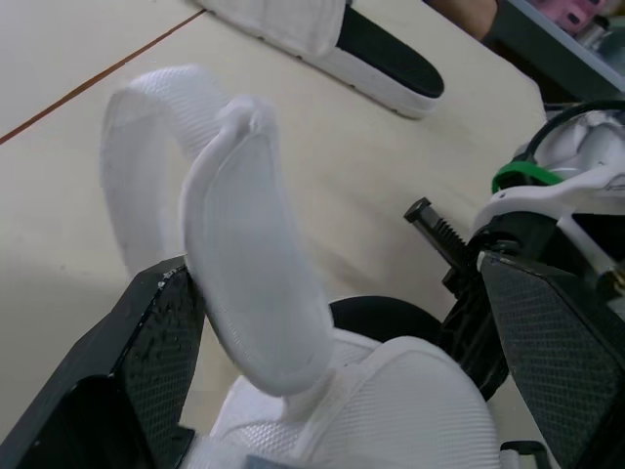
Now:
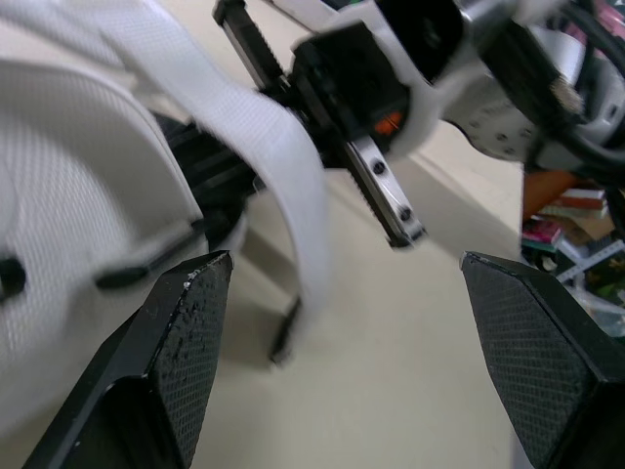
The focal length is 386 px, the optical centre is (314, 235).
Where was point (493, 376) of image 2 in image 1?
on the gripper
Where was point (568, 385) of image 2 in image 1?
on the gripper
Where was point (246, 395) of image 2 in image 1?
out of view
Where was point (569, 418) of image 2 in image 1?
on the gripper
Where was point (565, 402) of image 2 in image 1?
on the gripper
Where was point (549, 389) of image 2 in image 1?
on the gripper
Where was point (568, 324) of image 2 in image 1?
on the gripper
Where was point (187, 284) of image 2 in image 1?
on the gripper
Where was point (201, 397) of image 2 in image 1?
on the gripper
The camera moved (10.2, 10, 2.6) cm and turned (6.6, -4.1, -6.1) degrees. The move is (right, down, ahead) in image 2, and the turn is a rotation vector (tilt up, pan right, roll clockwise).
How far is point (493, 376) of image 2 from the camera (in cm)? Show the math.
In image 1: it moves with the camera, so can't triangulate
Depth ≈ 8.5 cm
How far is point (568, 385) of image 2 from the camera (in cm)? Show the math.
In image 1: it moves with the camera, so can't triangulate
Depth ≈ 6.1 cm
